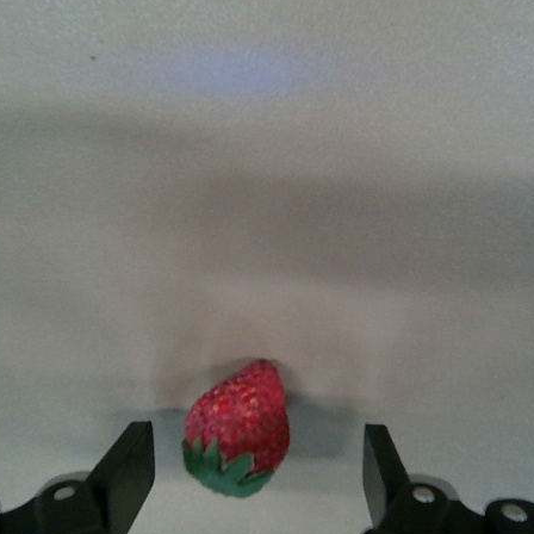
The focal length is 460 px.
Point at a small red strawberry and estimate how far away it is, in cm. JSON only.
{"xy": [235, 445], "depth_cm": 13.1}
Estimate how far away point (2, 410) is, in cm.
15.7
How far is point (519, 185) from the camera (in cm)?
12.9
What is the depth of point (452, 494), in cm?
16.4
